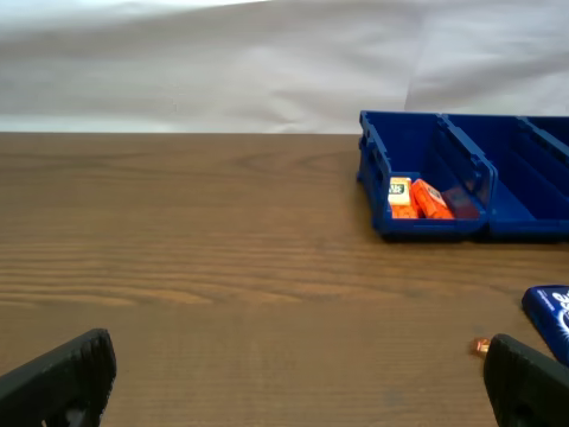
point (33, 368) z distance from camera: 3.0 in.
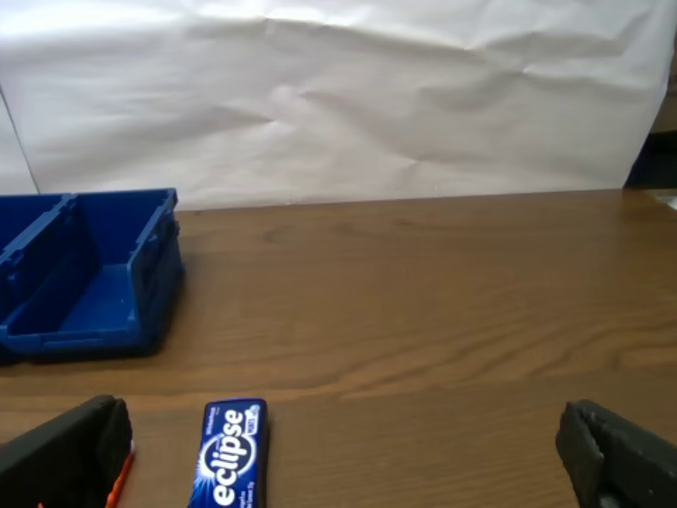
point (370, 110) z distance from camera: 22.6 in.
